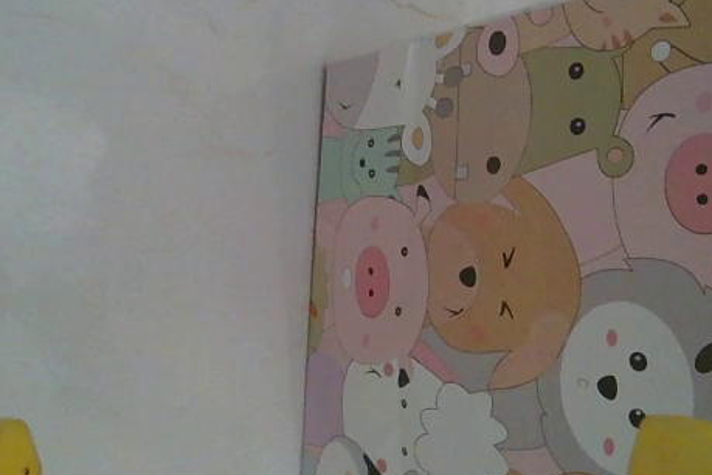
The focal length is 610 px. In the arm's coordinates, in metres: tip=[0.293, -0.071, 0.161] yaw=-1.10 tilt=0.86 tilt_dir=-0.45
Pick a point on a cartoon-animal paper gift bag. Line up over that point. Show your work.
Cartoon-animal paper gift bag: pixel (565, 253)
Going straight down, the gripper lands at: (35, 339)
Offset right in the picture: about 0.117 m
Offset up in the picture: about 0.027 m
Picture right, in the arm's axes = (cos(yaw), sin(yaw)) = (cos(-1.10), sin(-1.10)) = (0.454, -0.891)
Picture up, in the arm's axes = (-sin(yaw), cos(yaw)) = (0.891, 0.454)
Move = offset right * picture right + offset up * picture up = 0.117 * (0.454, -0.891) + 0.027 * (0.891, 0.454) = (0.077, -0.092) m
Goal = tip + move = (0.293, -0.071) + (0.077, -0.092) = (0.370, -0.163) m
Distance to move = sqrt(0.077^2 + (-0.092)^2) = 0.120 m
Lined up before moving (within 0.02 m)? 0.120 >= 0.02, so no
